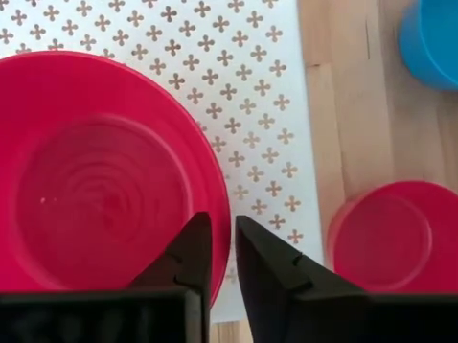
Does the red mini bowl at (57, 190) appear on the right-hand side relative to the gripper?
no
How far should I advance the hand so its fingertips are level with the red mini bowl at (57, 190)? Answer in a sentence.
In the pointing direction, the distance still to close between the jaws and the red mini bowl at (57, 190) is 1.4 in.
